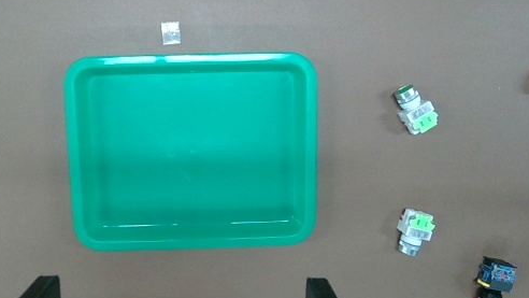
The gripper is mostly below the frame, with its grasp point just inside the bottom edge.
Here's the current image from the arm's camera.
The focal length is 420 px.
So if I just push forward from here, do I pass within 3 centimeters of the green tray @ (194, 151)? yes
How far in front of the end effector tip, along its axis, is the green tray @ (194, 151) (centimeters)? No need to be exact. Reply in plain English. The forward offset of the green tray @ (194, 151) from the gripper's fingertips along the gripper's axis is 43 centimeters.
